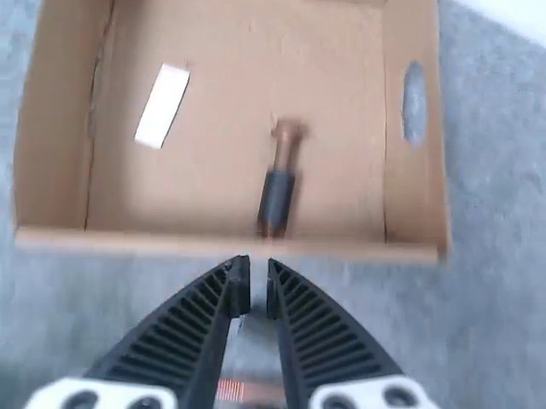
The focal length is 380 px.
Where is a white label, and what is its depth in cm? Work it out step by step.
Position in the image: (162, 104)
Opposite edges: (147, 145), (177, 67)
Size in the image = √((177 - 147)² + (145 - 67)²) = 84 px
Actual size ≈ 5.4 cm
Distance = focal length × actual size / size in the image = 380 × 5.4 / 84 = 24.4 cm
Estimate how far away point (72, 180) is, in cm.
21.2
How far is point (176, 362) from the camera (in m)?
0.085
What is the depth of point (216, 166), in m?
0.239
